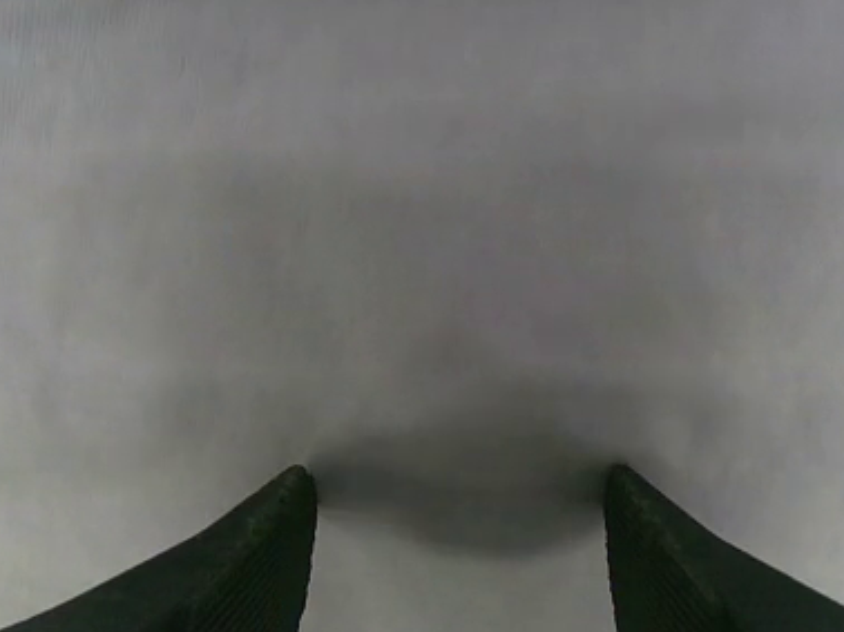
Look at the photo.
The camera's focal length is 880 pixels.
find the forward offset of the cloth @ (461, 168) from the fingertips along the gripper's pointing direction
Ignoring sideways offset, the cloth @ (461, 168) is ahead of the fingertips along the gripper's axis by 0.8 inches.

